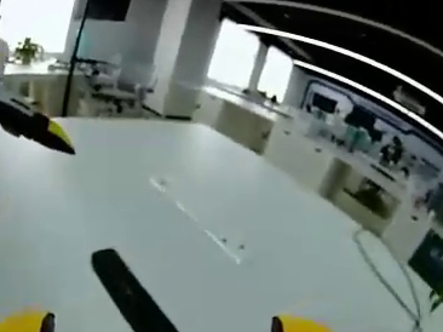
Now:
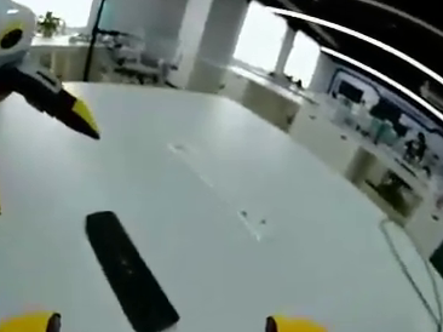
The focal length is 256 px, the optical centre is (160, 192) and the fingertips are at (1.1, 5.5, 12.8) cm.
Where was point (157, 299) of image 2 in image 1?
[159, 318]
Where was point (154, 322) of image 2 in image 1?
out of view
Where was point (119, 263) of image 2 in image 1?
[124, 292]
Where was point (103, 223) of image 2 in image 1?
[107, 259]
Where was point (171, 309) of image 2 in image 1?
[170, 326]
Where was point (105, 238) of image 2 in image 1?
[110, 271]
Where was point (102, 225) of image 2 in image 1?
[106, 261]
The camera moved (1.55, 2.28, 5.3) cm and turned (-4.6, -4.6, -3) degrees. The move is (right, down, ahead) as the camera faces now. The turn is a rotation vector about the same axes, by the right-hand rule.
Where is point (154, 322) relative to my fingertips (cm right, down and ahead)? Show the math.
In image 1: out of view, so can't triangulate
Depth: about 20.1 cm
Right of the camera: about -0.5 cm
Down from the camera: about 11.2 cm
From the fingertips = (right, down, depth) - fingertips = (-0.5, 11.2, 20.1) - (1.1, 5.5, 12.8) = (-1.6, 5.7, 7.3) cm
Is that point where the fingertips would close? no
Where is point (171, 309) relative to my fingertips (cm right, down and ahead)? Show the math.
In image 1: (170, 326)
Lens distortion: noticeable, but triangulation still works here
With the camera's turn undone = (170, 326) rotated by (4.6, 4.6, 3) degrees = (184, 302)
Disparity in x = 184 - 171 = 13 px
Pixels from centre = 184 - 160 = 24 px
Depth = (focal length * move right - pixels from centre * move ahead) / disparity = (256 * 1.55 - 24 * 5.3) / 13 = (396.8 - 127.2) / 13 = 269.6 / 13 = 20.7 cm
Right of the camera: about 0.9 cm
Down from the camera: about 10.2 cm
From the fingertips = (right, down, depth) - fingertips = (0.9, 10.2, 20.7) - (1.1, 5.5, 12.8) = (-0.2, 4.7, 7.9) cm
Is that point where the fingertips would close? no
